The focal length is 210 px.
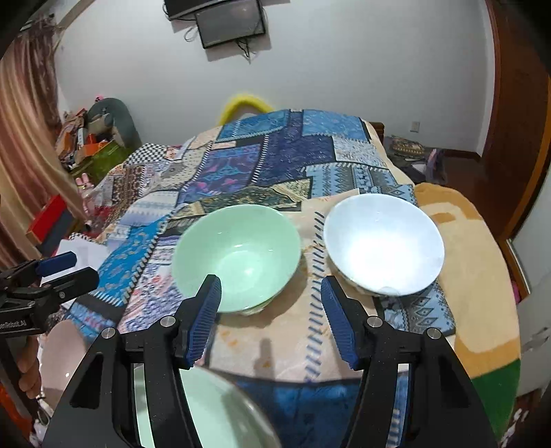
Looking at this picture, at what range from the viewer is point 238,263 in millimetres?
265

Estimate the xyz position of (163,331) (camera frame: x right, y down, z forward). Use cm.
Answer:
(-4.0, 3.8, 6.6)

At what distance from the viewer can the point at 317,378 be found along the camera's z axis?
5.87 inches

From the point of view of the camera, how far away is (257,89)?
116.4 cm

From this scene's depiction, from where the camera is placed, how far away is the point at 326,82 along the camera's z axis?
109.5cm

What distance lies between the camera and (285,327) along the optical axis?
192 mm

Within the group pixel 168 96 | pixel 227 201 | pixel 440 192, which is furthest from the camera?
pixel 168 96

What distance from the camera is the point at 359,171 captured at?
39.7 centimetres

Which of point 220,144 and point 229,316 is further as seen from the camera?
point 220,144

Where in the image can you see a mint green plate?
(199, 410)

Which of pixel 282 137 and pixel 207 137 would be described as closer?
pixel 282 137

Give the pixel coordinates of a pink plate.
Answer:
(62,358)

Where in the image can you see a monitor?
(230,22)

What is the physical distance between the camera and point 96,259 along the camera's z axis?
50.9 cm

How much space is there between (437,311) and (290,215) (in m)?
0.22

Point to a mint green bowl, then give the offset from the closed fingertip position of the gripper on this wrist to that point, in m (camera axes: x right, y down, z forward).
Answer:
(238, 255), offset (-0.042, -0.003, 0.144)

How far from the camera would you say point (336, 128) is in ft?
1.80

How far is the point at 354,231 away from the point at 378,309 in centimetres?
10.2

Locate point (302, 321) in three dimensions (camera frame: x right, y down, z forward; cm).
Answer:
(3.2, 9.0, 19.5)

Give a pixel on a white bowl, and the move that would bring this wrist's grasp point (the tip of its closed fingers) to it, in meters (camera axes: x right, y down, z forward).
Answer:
[382, 244], offset (0.142, -0.018, 0.113)

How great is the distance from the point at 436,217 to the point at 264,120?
23.98 inches

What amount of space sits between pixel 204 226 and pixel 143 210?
376 millimetres
